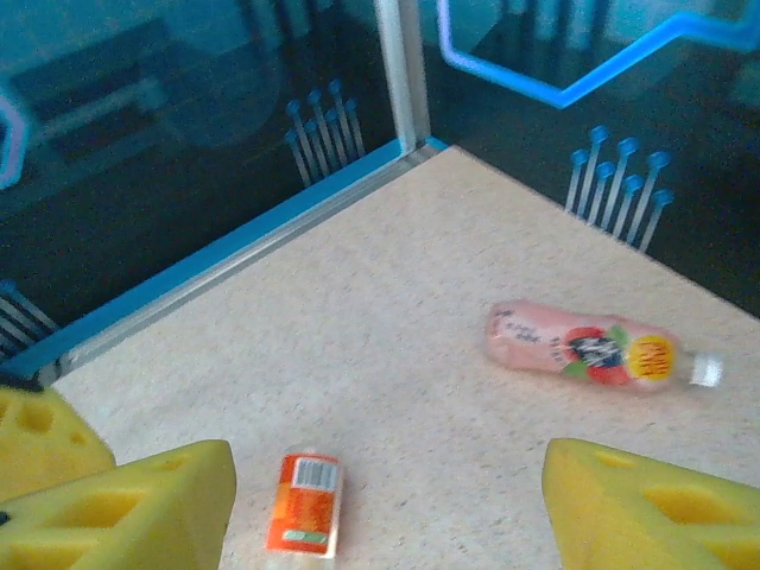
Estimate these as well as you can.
**Question:** Measure the width of the pink bottle seen at (588, 350) from the image.
**Answer:** 0.07 metres.

**Question:** Estimate how far from the lens the pink bottle seen at (588, 350) is.
**Answer:** 0.44 metres.

